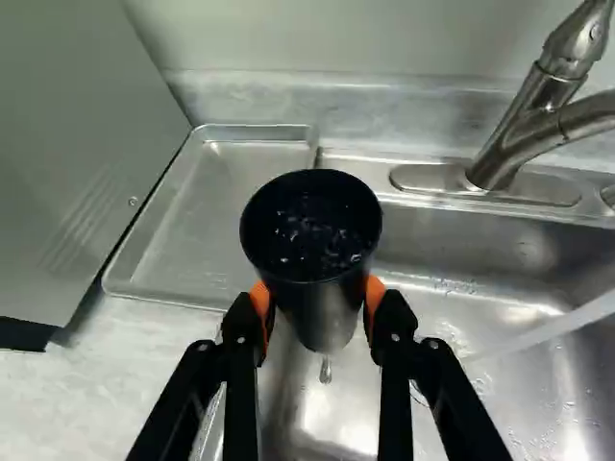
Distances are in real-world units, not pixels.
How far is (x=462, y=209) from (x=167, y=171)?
0.455 m

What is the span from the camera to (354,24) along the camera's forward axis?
0.295 metres

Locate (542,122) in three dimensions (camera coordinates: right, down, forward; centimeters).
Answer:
(21.2, -11.1, 21.0)

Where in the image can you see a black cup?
(322, 313)

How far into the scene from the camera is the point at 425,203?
33.8 centimetres

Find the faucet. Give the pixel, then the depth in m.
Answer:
[524,130], 0.233 m

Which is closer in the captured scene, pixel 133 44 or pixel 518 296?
pixel 133 44

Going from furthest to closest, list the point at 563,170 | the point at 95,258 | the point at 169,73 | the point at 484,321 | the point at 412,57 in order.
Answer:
the point at 484,321 > the point at 169,73 > the point at 563,170 > the point at 412,57 > the point at 95,258

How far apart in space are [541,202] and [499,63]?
0.196m

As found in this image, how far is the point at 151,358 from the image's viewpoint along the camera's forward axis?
10.24 inches

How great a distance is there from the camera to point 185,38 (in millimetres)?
343

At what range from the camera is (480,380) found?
0.402 m

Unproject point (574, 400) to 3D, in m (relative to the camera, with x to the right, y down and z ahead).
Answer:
(0.426, 0.265, 0.361)

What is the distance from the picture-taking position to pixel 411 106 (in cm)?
34.4

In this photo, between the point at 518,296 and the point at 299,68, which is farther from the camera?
the point at 518,296

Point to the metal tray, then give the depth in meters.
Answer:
(159, 259), 0.320 meters

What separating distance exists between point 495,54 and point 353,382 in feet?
1.776

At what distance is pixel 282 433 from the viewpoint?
36.4 centimetres

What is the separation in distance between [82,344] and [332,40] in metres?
0.508

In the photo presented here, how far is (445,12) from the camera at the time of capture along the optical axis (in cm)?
26.7
